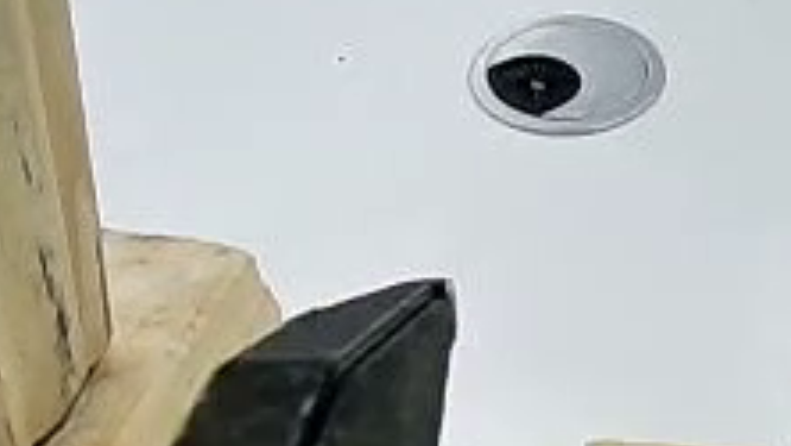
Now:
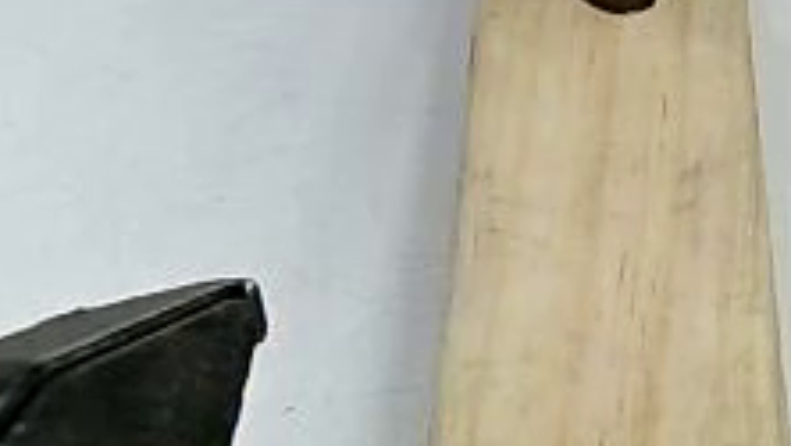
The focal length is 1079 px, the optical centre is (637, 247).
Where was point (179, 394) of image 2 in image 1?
on the gripper
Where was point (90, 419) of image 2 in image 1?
on the gripper
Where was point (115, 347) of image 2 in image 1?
on the gripper
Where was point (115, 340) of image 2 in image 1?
on the gripper
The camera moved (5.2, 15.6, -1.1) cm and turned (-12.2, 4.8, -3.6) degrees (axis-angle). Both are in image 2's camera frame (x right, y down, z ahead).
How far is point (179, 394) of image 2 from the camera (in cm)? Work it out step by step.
In image 1: it moves with the camera, so can't triangulate
Estimated depth ≈ 8.9 cm
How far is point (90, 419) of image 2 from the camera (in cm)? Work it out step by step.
In image 1: it moves with the camera, so can't triangulate
Estimated depth ≈ 7.1 cm
